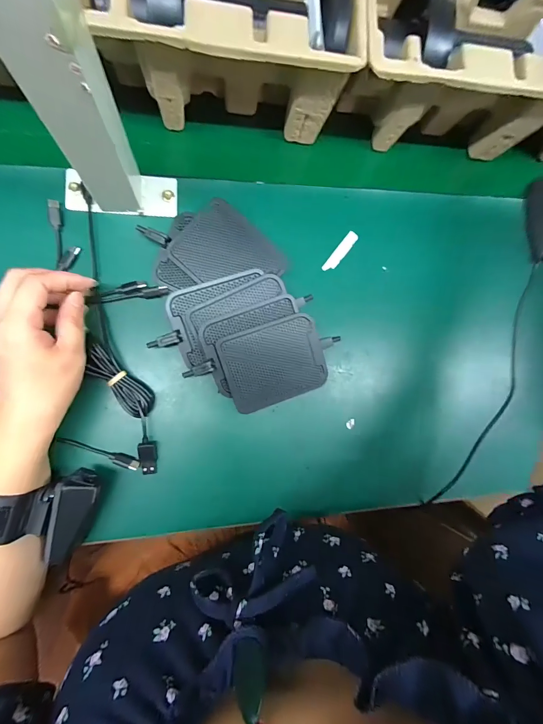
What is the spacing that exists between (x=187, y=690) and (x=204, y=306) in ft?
0.869

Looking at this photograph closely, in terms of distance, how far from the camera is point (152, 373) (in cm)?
33.9

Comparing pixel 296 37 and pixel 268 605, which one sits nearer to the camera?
pixel 268 605

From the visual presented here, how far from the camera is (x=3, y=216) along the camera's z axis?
44.6 centimetres

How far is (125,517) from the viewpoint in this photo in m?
0.319

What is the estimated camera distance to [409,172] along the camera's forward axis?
17.84 inches

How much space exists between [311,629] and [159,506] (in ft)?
0.673

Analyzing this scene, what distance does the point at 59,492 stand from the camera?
254 mm

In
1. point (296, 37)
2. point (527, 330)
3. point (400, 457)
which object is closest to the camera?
point (296, 37)

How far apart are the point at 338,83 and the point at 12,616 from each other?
515 millimetres

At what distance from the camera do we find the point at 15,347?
227mm

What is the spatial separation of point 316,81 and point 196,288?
0.686 ft

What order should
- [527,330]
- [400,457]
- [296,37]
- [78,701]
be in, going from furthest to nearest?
[400,457]
[527,330]
[296,37]
[78,701]

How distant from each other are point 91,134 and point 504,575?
0.365m

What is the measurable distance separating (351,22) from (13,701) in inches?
20.63

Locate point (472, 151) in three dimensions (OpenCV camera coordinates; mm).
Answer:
(241, -253, 392)

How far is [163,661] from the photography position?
0.191 meters

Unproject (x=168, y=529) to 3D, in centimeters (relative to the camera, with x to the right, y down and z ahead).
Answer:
(-10.6, 17.2, 33.6)

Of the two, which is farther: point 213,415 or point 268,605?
point 213,415

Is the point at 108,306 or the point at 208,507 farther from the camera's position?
the point at 208,507

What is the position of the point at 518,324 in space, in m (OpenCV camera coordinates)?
(0.247, -0.038, 0.327)

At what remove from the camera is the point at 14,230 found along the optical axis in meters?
0.461

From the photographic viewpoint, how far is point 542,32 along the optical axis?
0.314 meters
